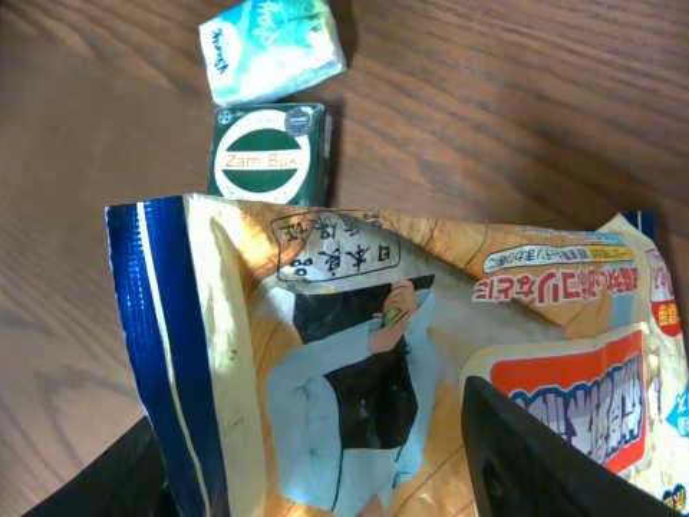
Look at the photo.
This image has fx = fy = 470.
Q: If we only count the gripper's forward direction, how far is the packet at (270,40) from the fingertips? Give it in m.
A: In the pointing direction, the distance still to close between the jaws and the packet at (270,40) is 0.197 metres.
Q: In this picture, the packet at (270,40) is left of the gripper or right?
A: From the hand's current position, the packet at (270,40) is to the left.
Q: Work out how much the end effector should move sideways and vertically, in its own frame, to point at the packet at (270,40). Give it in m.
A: Aligning the claw with the packet at (270,40) in the tool frame takes 0.025 metres left and 0.073 metres up.
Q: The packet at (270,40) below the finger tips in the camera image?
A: No.
